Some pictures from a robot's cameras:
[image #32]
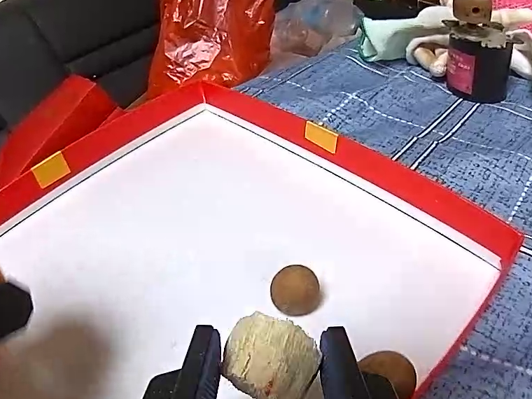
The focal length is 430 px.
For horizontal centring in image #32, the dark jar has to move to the left.
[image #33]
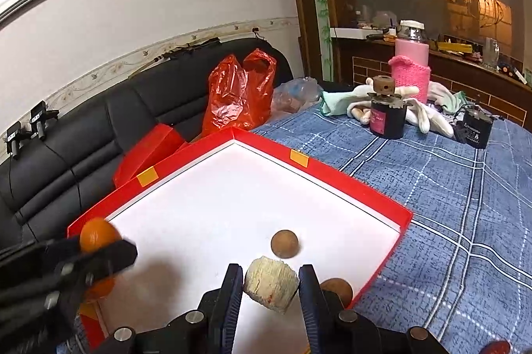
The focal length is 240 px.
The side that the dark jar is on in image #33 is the right.
